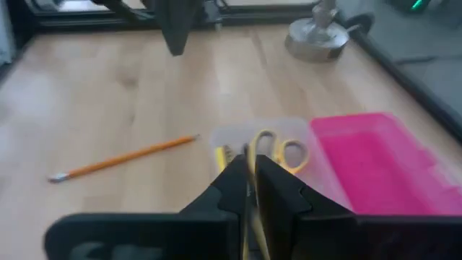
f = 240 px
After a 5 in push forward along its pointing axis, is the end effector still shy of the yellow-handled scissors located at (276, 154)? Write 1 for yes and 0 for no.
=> 1
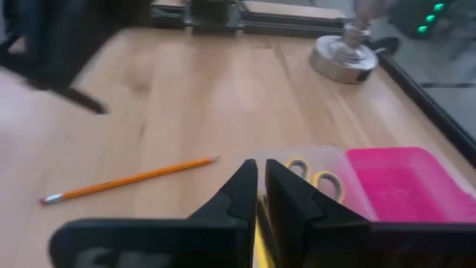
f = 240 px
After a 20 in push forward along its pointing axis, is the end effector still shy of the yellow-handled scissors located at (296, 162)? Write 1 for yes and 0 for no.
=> 0
